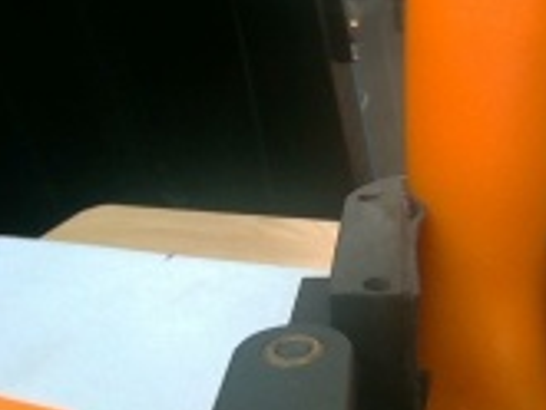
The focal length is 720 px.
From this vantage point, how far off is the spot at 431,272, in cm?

9.3 centimeters

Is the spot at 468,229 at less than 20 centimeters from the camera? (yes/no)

Yes

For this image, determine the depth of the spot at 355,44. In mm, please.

1637 millimeters

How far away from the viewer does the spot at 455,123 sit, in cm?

8.7 centimeters

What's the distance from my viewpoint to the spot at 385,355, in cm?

7.5 centimeters

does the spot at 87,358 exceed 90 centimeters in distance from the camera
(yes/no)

No

